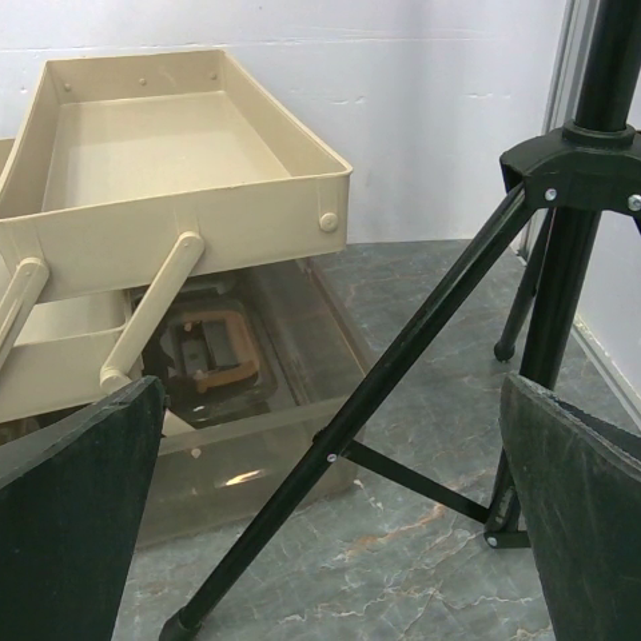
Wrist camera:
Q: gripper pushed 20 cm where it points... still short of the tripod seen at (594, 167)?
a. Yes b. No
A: b
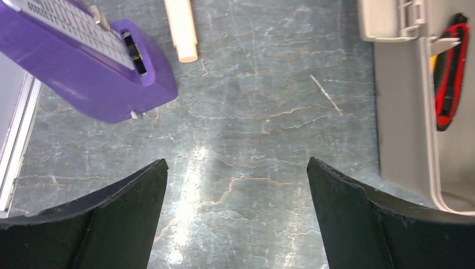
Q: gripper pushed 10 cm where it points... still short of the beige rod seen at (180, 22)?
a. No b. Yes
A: b
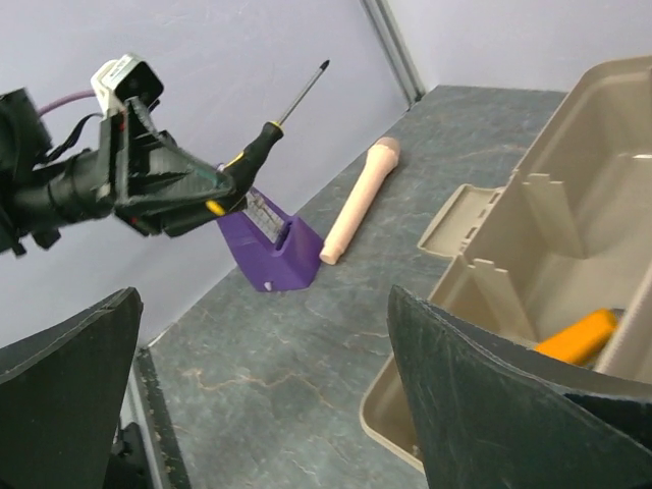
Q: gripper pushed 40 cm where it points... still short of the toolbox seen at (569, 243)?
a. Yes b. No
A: b
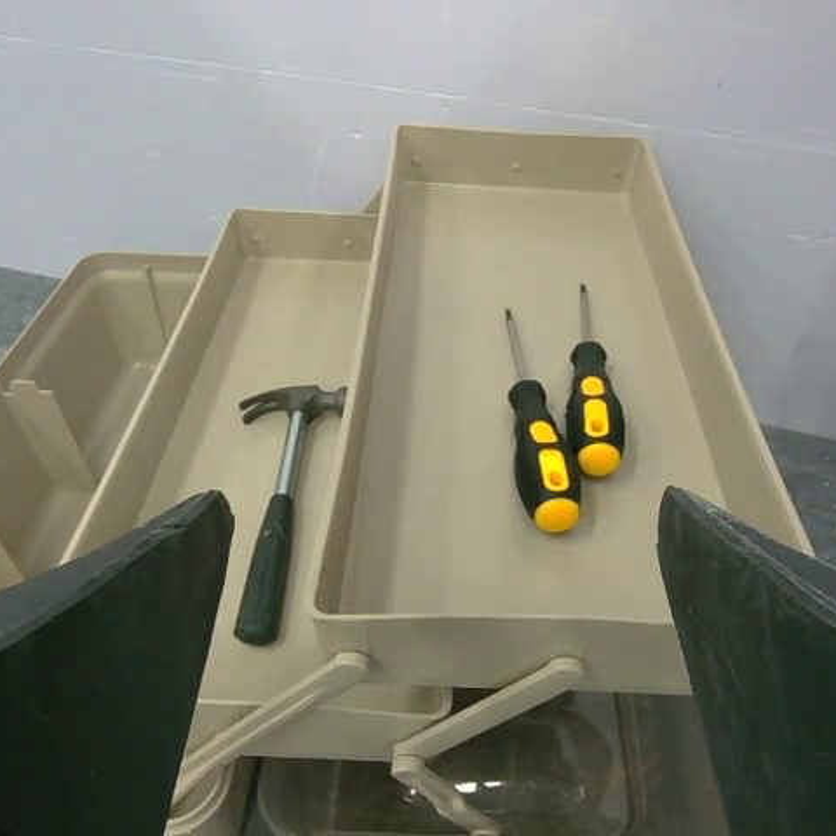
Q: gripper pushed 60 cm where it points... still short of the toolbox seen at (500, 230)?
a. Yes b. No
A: b
